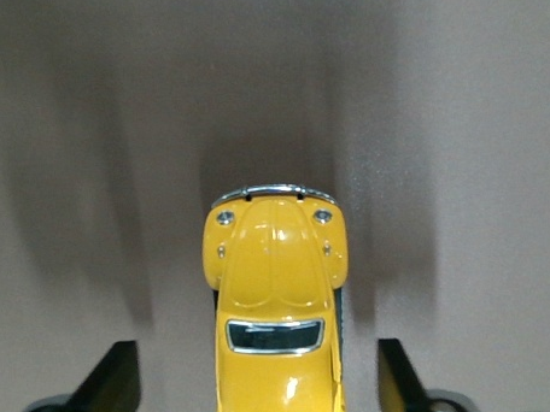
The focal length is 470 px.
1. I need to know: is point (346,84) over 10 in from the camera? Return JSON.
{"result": false}
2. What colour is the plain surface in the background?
Grey.
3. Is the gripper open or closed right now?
The gripper is open.
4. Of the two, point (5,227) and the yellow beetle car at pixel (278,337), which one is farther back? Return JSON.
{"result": "point (5,227)"}
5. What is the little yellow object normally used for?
It is a toy or model car, normally used for play or display.
